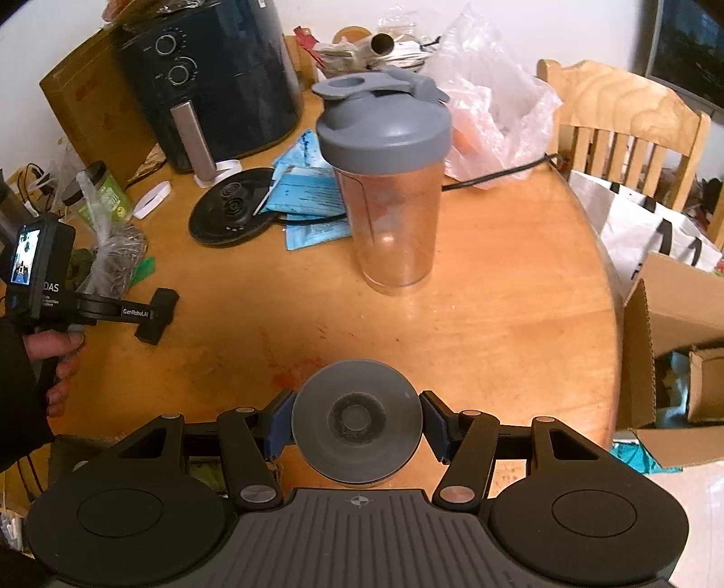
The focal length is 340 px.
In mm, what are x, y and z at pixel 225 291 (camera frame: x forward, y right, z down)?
(333, -156, -27)

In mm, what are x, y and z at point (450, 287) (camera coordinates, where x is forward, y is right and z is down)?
(319, 75, -29)

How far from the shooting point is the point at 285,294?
12.85 inches

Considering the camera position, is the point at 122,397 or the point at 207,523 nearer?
the point at 207,523

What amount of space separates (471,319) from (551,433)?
0.226 metres

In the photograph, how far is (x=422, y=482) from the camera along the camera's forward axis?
0.716 feet

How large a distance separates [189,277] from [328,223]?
17.2cm

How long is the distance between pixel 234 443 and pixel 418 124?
17.3cm

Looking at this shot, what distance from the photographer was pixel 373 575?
0.039m

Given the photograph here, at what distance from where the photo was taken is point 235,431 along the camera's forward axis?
0.264 ft

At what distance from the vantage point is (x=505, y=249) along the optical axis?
338 mm

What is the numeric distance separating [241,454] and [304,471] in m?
0.191

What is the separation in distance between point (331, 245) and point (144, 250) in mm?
263

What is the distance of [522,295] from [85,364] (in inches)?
19.83

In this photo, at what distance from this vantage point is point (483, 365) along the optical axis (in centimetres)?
27.7

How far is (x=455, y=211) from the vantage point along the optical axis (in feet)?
1.214

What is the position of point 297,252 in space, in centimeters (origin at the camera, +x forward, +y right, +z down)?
(35.1, -8.0, -7.0)

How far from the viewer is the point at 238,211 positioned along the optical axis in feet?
1.211

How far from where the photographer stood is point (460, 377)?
27.3cm

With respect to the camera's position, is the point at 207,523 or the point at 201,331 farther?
the point at 201,331
